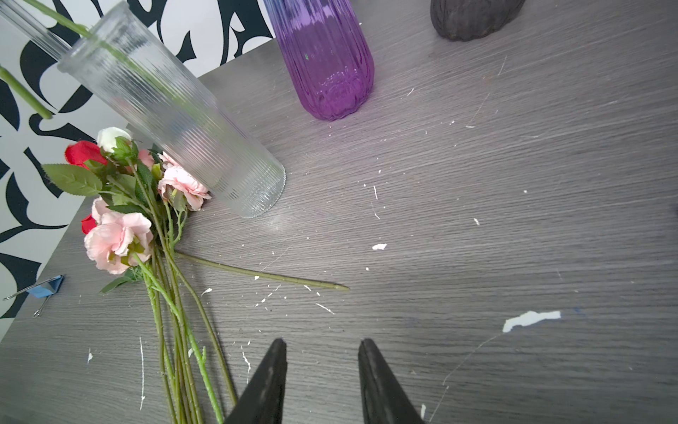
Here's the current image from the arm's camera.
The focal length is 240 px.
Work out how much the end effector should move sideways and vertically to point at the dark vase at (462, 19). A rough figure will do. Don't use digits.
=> Right by seventeen centimetres; up by fifteen centimetres
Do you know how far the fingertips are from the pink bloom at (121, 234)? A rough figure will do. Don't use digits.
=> Thirty-three centimetres
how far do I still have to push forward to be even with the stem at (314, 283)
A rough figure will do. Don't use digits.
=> Twelve centimetres
